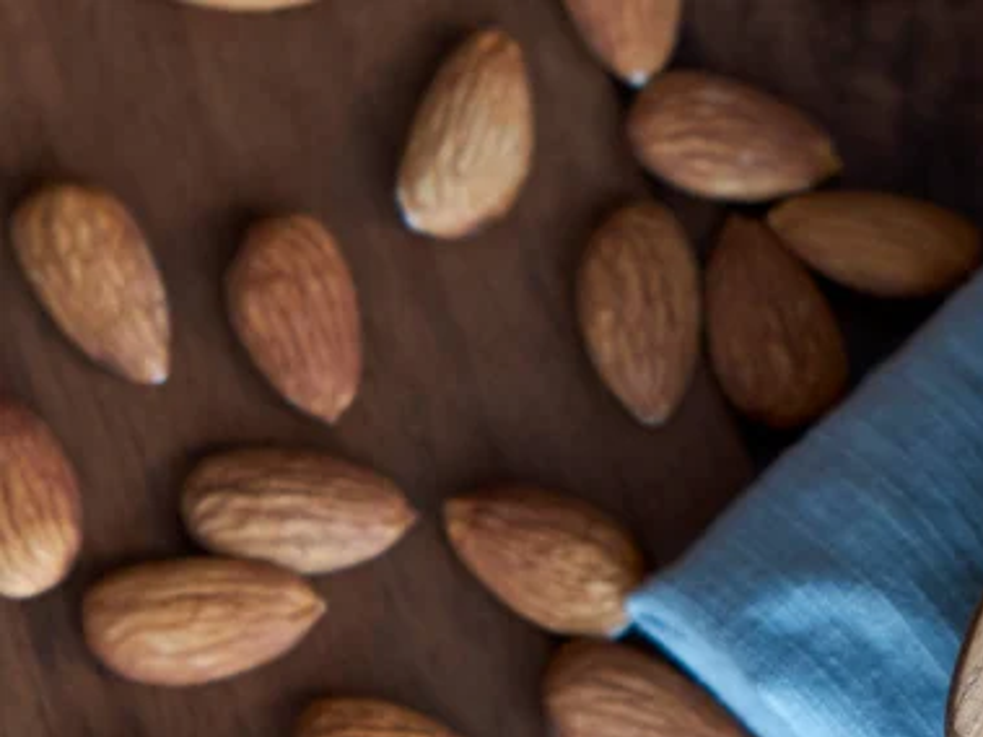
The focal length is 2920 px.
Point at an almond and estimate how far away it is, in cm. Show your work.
Position in the image: (195, 618)
Edge pixels: (86, 629), (322, 608)
Span in pixels = sqrt((322 - 86)^2 + (629 - 608)^2) = 237 px
True span ≈ 2.4 cm
Depth = focal length * true span / span in pixels = 2920 * 2.4 / 237 = 29.6 cm
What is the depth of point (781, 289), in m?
0.314
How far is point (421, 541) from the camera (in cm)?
30.5
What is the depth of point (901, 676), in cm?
28.3
